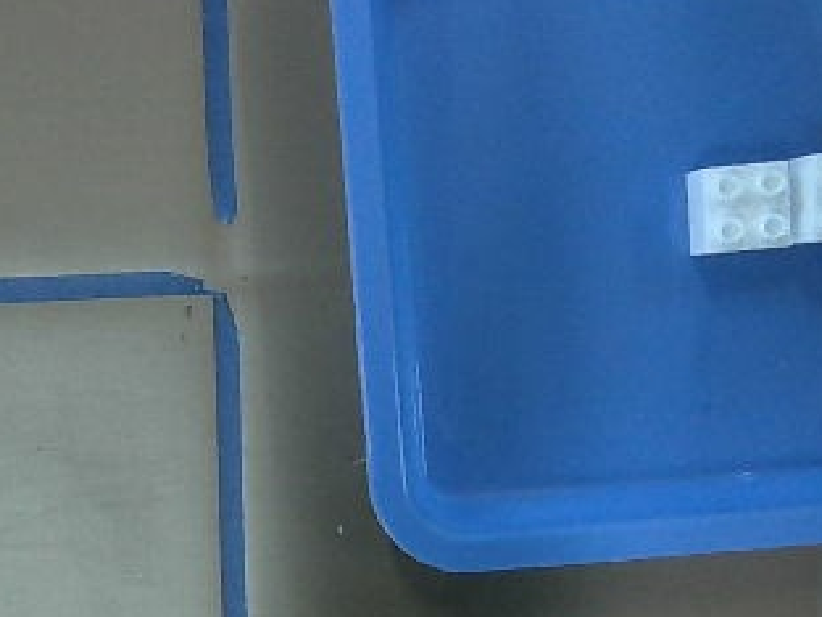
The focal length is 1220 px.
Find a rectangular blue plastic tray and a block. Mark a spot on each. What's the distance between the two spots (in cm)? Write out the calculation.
Rectangular blue plastic tray: at (580, 19), depth ≈ 47.1 cm
Block: at (739, 204), depth ≈ 45.9 cm
Gap in the image plane ≈ 9.2 cm
Depth gap = 47.1 − 45.9 = 1.2 cm
Distance = √(gap in the image plane² + depth gap²) = √(9.2² + 1.2²) = 9.3 cm
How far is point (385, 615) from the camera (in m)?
0.50
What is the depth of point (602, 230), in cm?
48.2
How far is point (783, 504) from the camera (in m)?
0.47
